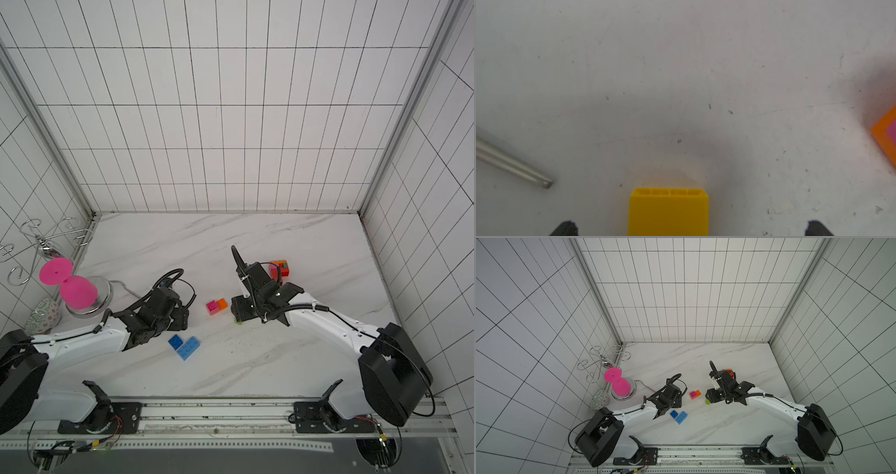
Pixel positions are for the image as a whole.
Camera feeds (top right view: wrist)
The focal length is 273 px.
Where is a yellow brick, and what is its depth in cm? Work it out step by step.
Pixel: (667, 222)
Opposite edges: (628, 225), (708, 226)
Apparent span = √((708 − 628)² + (226 − 225)²) = 80 px
Physical span ≈ 3.1 cm
Depth = focal length × physical span / apparent span = 273 × 3.1 / 80 = 10.6 cm
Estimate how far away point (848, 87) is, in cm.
13.7
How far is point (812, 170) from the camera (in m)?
0.13
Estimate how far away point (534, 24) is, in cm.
12.3
